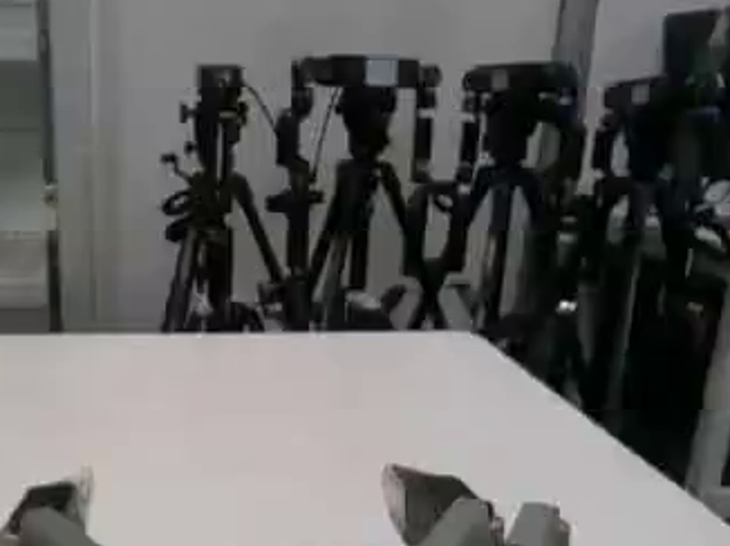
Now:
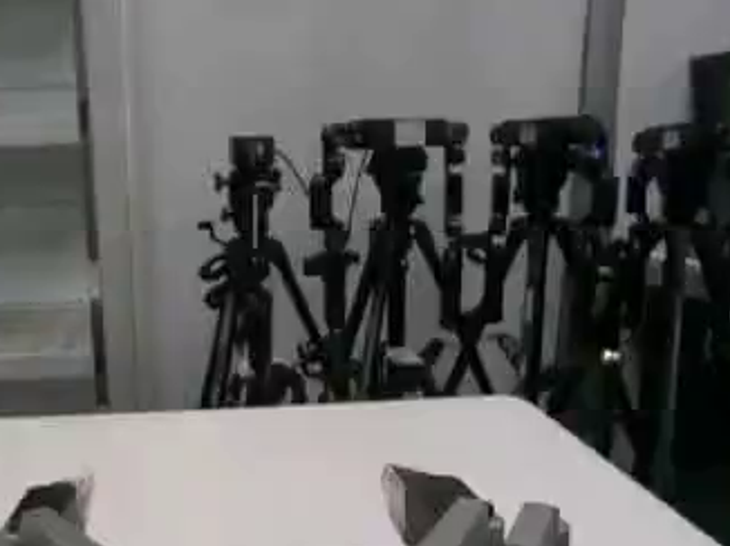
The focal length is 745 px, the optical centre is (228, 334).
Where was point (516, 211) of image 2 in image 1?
[483, 159]
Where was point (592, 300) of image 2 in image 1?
[553, 253]
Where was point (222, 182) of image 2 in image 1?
[188, 112]
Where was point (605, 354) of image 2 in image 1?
[561, 305]
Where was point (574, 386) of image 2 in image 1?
[531, 334]
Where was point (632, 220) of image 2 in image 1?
[597, 176]
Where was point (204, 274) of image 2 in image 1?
[167, 209]
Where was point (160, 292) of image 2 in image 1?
[119, 223]
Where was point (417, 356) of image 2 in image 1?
[378, 302]
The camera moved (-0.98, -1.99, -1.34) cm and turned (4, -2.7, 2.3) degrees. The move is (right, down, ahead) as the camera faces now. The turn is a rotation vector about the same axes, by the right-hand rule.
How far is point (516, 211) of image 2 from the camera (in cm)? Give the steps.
Match in image 1: (483, 159)
Lens distortion: small
Corrected for the turn = (483, 159) rotated by (-4, 2.7, -2.3) degrees = (513, 200)
Disparity in y = 200 - 211 = -11 px
Pixels from centre = 200 - 334 = -134 px
Depth = (focal length × move down - pixels from centre × move ahead) / disparity = (745 × (-1.99) - (-134) × (-1.34)) / (-11) = (-1482.55 - 179.56) / (-11) = -1662.11 / (-11) = 151.1 cm
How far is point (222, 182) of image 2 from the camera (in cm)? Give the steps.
Match in image 1: (188, 112)
Lens distortion: small
Corrected for the turn = (188, 112) rotated by (-4, 2.7, -2.3) degrees = (216, 169)
Disparity in y = 169 - 182 = -13 px
Pixels from centre = 169 - 334 = -165 px
Depth = (focal length × move down - pixels from centre × move ahead) / disparity = (745 × (-1.99) - (-165) × (-1.34)) / (-13) = (-1482.55 - 221.1) / (-13) = -1703.65 / (-13) = 131.1 cm
